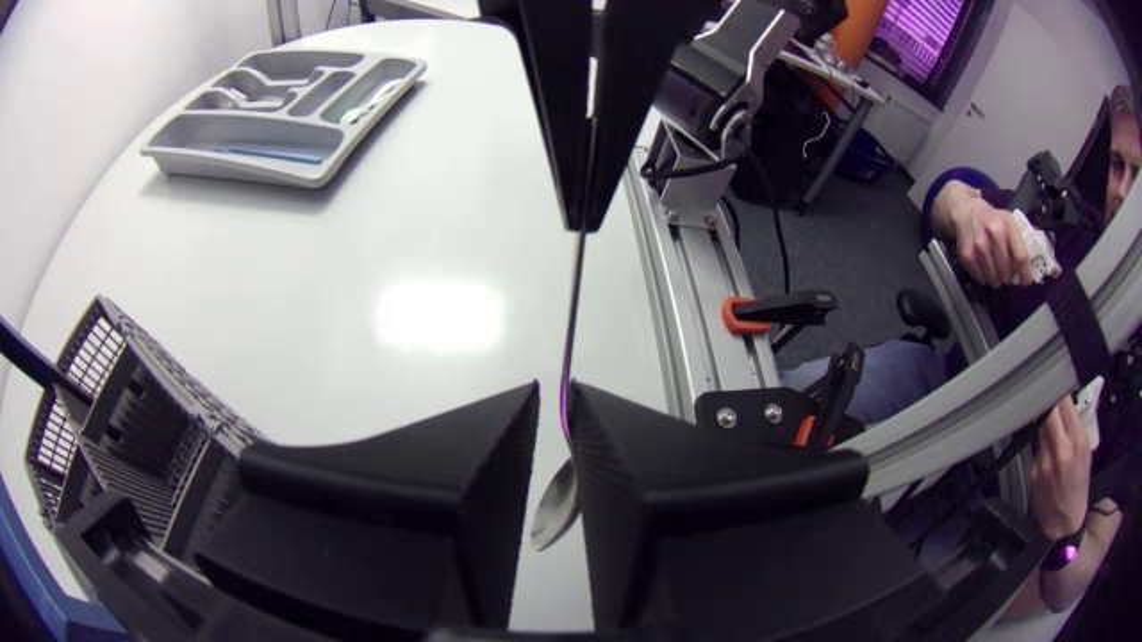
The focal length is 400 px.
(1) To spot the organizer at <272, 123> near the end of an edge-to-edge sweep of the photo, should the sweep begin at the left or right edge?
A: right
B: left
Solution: A
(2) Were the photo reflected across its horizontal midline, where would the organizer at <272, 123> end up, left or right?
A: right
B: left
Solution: B
